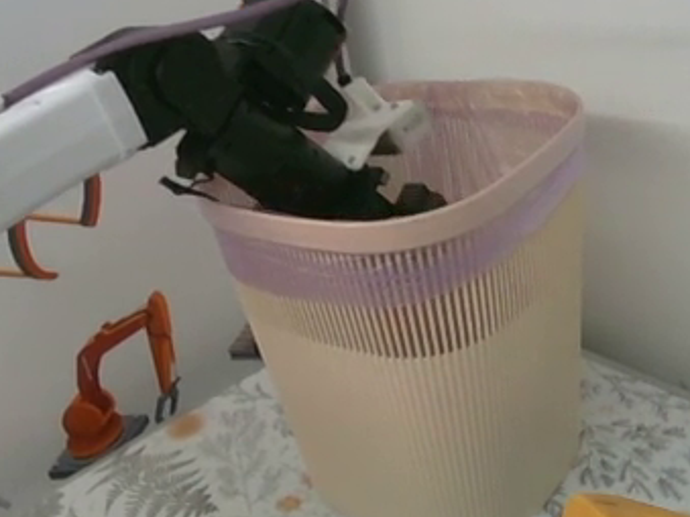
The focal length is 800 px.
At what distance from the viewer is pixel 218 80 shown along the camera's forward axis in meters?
0.467

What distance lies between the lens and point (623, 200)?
768 millimetres

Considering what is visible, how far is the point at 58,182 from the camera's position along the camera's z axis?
0.433 metres

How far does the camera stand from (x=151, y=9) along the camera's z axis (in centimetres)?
79.4

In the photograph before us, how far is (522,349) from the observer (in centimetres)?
55.7

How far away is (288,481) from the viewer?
0.732m

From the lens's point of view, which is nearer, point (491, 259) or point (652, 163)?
point (491, 259)

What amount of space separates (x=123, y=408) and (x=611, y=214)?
1.827ft

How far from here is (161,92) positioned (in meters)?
0.448

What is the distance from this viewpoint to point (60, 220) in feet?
2.589

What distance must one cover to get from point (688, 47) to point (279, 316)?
0.390 m

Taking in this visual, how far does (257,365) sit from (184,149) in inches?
20.96

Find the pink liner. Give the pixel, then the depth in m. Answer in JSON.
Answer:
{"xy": [422, 257], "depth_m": 0.479}

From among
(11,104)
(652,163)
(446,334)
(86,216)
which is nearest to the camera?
(11,104)

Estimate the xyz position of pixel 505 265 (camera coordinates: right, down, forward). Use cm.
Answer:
(10.0, 0.4, 51.6)

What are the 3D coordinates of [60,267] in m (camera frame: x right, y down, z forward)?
(-0.293, 0.009, 0.802)

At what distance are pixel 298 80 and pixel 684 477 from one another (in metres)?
0.436

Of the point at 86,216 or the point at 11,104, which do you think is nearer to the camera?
the point at 11,104
